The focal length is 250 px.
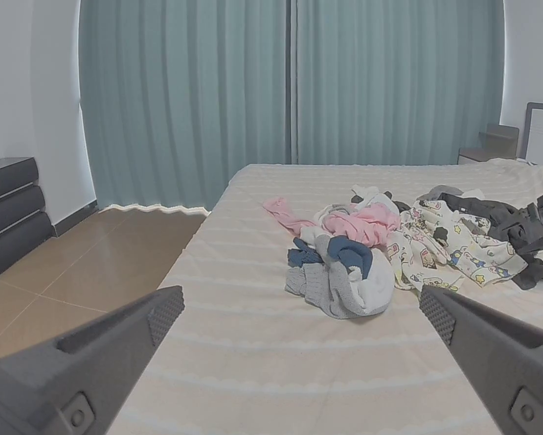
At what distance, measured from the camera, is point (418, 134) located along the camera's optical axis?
1556mm

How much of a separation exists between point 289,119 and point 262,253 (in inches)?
45.93

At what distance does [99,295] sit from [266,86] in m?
1.475

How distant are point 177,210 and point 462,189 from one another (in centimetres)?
185.3

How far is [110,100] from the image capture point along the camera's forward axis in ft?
5.086

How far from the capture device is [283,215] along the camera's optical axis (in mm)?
804

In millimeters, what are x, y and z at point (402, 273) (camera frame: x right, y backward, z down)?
(270, -496, 127)

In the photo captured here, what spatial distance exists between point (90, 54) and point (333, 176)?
1910 mm

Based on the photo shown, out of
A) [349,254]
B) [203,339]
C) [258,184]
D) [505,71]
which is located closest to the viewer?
[203,339]

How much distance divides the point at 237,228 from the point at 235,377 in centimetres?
47.4

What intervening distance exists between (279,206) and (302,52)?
3.647 feet

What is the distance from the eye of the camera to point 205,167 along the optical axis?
1.742 meters

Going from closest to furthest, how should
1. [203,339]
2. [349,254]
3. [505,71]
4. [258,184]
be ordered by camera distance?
[203,339] < [349,254] < [258,184] < [505,71]

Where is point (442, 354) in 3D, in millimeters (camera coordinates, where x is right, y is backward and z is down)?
(258, -333, 230)

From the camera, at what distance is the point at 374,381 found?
12.68 inches

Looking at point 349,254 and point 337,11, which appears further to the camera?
point 337,11

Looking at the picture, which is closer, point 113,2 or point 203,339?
point 203,339

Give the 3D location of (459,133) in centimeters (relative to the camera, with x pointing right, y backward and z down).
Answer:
(147.9, -158.8, -60.6)

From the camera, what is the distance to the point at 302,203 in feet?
3.045

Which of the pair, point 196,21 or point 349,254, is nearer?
point 349,254

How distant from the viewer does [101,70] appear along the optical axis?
1451 millimetres

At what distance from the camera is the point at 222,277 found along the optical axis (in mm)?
573

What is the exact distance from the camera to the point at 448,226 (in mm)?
527
